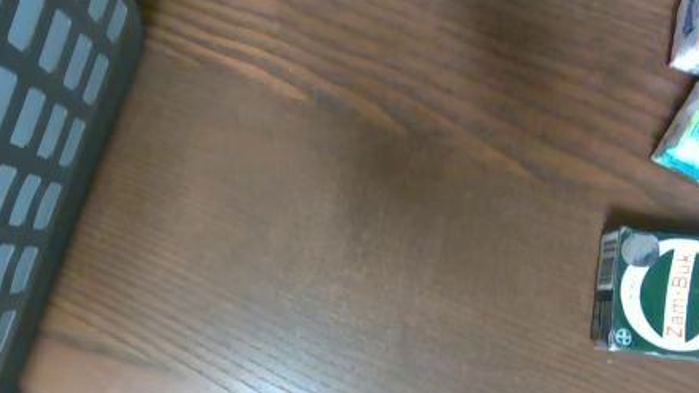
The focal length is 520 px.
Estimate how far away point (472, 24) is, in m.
0.300
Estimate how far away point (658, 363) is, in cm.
27.7
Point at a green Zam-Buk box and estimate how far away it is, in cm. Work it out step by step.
Pixel: (672, 277)
Endpoints: (665, 356), (679, 236)
Size in the image = √((679 - 665)² + (356 - 236)²) = 121 px
True size ≈ 6.0 cm
Distance from the camera = focal length · true size / size in the image = 520 · 6.0 / 121 = 25.8 cm
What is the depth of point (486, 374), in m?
0.289
